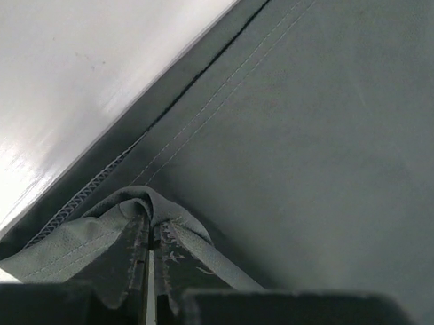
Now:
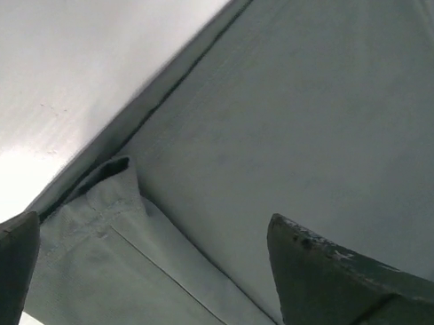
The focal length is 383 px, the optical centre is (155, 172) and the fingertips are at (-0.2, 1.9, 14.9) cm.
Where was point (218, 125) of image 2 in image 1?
[271, 93]
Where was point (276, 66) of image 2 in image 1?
[339, 27]
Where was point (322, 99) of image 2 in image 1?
[386, 68]
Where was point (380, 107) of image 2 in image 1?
out of view
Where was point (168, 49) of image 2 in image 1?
[219, 1]
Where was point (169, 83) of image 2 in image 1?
[219, 42]
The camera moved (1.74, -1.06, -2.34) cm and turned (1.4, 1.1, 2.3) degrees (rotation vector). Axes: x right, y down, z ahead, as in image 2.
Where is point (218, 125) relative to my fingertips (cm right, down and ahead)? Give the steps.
In image 1: (271, 93)
Lens distortion: small
Without the rotation = (271, 93) rotated by (-1.4, -1.1, -2.3) degrees = (259, 99)
Shift in x = 259 − 218 = 41 px
Pixels from centre = 259 − 155 = 104 px
Depth = (focal length × move right − pixels from centre × move ahead) / shift = (383 × 1.74 − 104 × (-2.34)) / 41 = (666.42 − (-243.36)) / 41 = 909.78 / 41 = 22.2 cm
Right of the camera = (x − centre x) × depth / focal length = (218 − 155) × 22.2 / 383 = 3.7 cm
Down from the camera = (y − centre y) × depth / focal length = (125 − 172) × 22.2 / 383 = -2.7 cm
From the fingertips = (right, down, depth) − fingertips = (3.7, -2.7, 22.2) − (-0.2, 1.9, 14.9) = (3.9, -4.6, 7.3) cm
Between the fingers? no
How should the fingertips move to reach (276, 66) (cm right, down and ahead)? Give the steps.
In image 1: (339, 27)
Lens distortion: small
Without the rotation = (339, 27) rotated by (-1.4, -1.1, -2.3) degrees = (323, 32)
Shift in x = 323 − 276 = 47 px
Pixels from centre = 323 − 155 = 168 px
Depth = (focal length × move right − pixels from centre × move ahead) / shift = (383 × 1.74 − 168 × (-2.34)) / 47 = (666.42 − (-393.12)) / 47 = 1059.54 / 47 = 22.5 cm
Right of the camera = (x − centre x) × depth / focal length = (276 − 155) × 22.5 / 383 = 7.1 cm
Down from the camera = (y − centre y) × depth / focal length = (66 − 172) × 22.5 / 383 = -6.2 cm
From the fingertips = (right, down, depth) − fingertips = (7.1, -6.2, 22.5) − (-0.2, 1.9, 14.9) = (7.3, -8.1, 7.6) cm
Between the fingers? no
